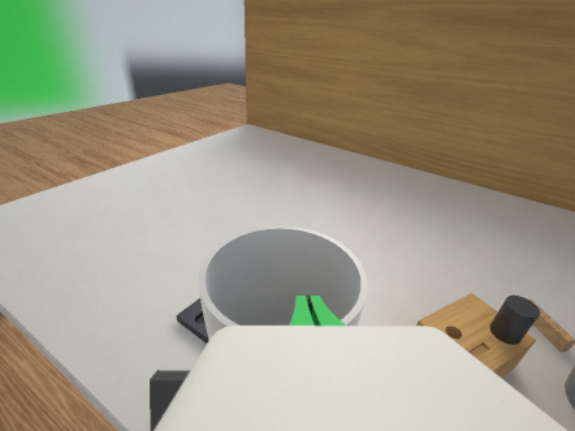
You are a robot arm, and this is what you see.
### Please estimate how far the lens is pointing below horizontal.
32°

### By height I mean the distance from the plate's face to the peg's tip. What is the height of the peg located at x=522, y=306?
3.8cm

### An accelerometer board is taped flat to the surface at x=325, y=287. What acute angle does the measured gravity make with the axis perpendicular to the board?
87°

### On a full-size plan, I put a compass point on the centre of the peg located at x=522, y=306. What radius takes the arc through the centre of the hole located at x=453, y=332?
5.3cm

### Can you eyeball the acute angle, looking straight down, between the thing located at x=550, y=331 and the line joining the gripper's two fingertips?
79°

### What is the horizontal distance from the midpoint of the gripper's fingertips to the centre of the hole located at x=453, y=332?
18.4cm

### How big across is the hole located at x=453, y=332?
1.6cm

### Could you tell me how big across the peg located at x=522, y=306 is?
2.8cm

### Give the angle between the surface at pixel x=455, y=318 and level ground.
0°

